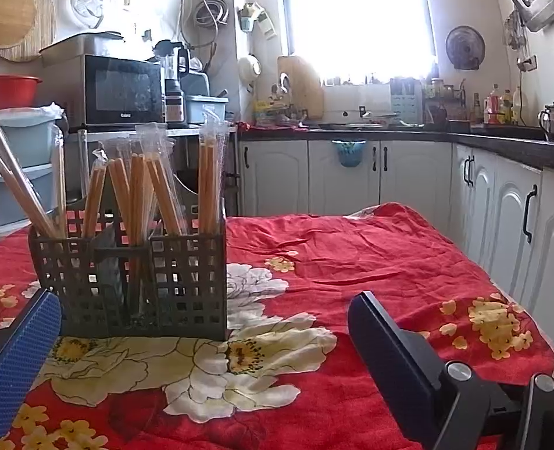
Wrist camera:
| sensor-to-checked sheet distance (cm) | not visible |
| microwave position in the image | (121, 89) |
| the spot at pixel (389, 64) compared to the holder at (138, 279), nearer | holder at (138, 279) |
